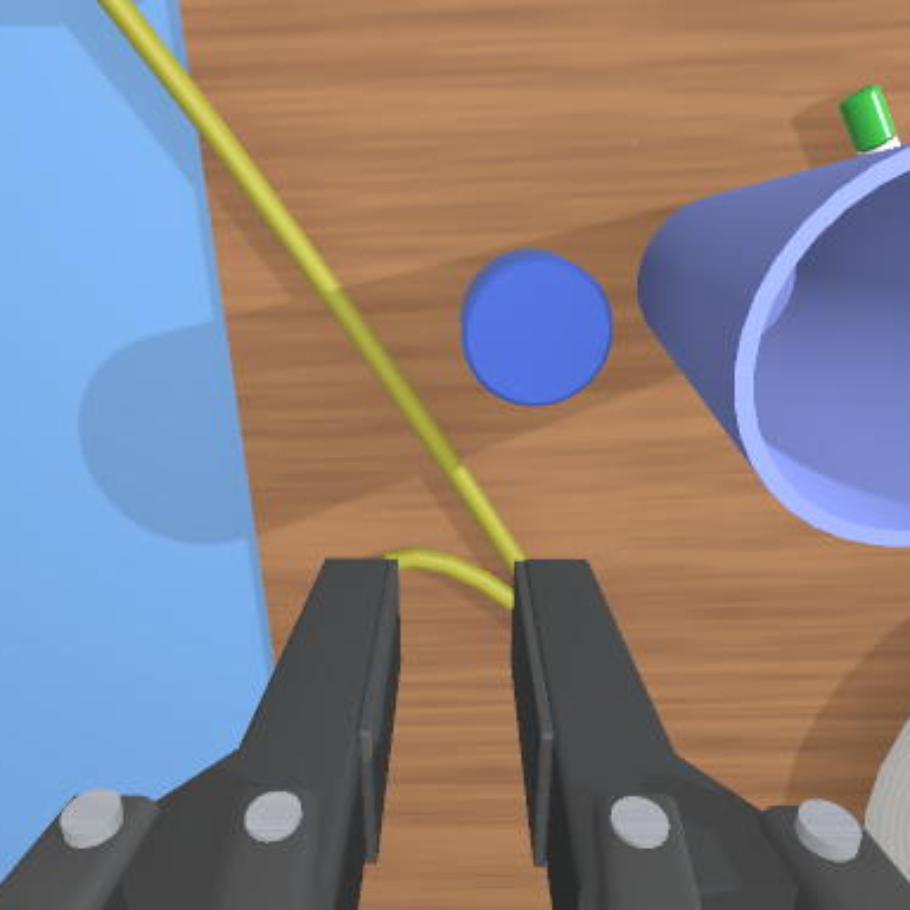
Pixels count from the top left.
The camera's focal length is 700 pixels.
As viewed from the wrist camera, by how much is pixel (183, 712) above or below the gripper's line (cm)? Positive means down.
12
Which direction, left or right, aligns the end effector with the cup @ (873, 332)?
right
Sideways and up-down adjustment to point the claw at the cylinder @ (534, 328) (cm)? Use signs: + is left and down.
-2, -3
